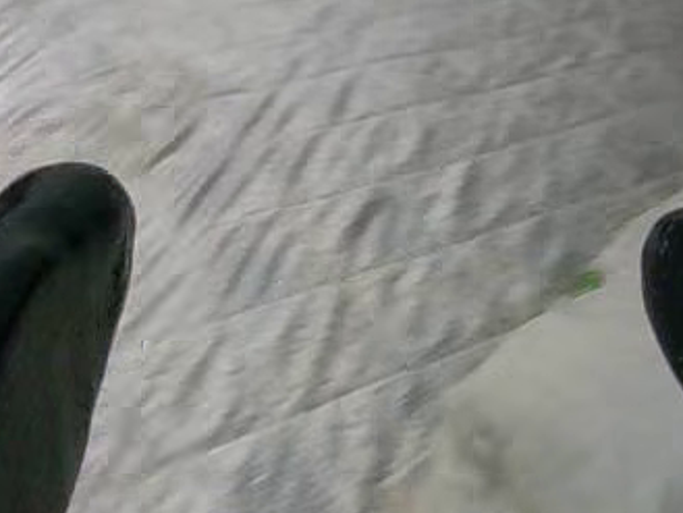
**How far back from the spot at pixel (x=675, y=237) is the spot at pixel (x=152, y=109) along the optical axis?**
about 715 mm

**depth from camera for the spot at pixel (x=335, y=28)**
about 956 mm

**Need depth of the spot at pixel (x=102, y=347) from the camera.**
about 99 mm

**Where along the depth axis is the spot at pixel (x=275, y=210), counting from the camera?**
about 698 mm

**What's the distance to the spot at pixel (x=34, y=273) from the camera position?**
about 74 mm

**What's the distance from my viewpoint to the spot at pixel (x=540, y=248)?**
about 677 mm

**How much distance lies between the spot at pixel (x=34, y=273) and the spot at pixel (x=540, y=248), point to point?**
about 632 mm

